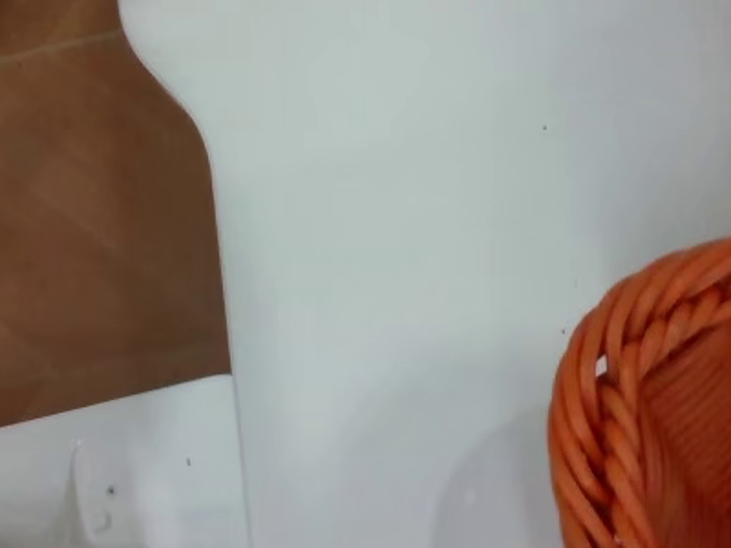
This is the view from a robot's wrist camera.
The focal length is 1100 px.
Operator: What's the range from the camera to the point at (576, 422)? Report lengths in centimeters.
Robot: 18.5
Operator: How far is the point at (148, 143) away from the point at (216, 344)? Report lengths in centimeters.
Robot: 25.5
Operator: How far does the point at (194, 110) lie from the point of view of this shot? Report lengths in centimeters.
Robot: 32.9
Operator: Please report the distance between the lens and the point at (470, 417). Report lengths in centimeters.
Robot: 28.5
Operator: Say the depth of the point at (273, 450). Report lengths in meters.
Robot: 0.293
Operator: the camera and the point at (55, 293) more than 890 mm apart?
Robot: Yes.
